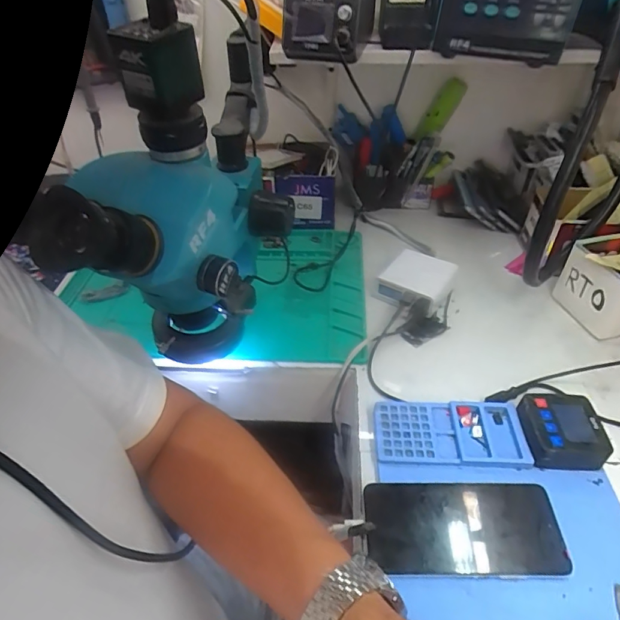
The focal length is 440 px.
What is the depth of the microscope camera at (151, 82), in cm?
34.1
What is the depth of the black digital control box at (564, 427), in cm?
45.1
